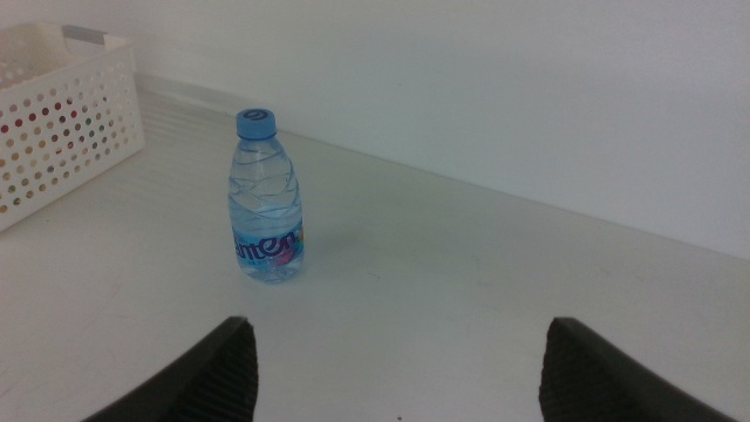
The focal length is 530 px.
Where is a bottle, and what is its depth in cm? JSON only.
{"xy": [264, 188], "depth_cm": 44.9}
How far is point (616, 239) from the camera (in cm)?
57.5
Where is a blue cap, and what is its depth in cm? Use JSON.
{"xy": [256, 121], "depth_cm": 42.6}
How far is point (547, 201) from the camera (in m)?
0.627
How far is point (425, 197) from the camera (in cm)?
63.4
